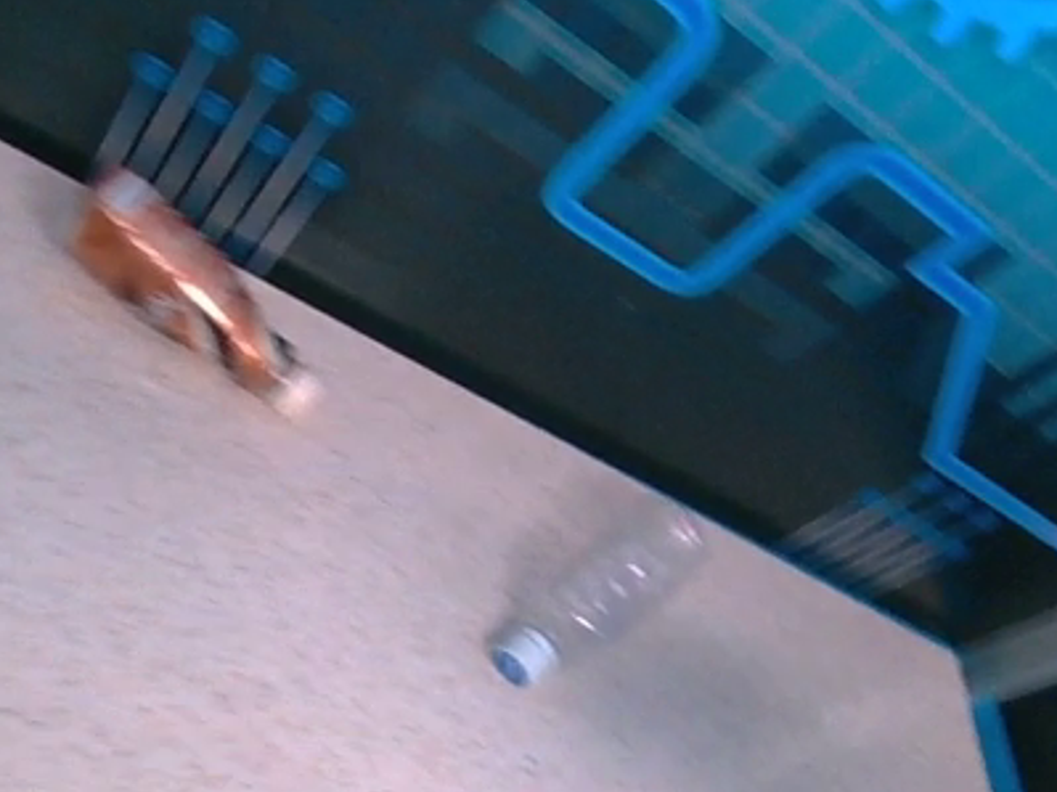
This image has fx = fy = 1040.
[request] Estimate the bottle seen at <642, 562>'s real width, not how big it looks in the image. Give it in cm. A rough figure will do.
[reply] 5 cm.
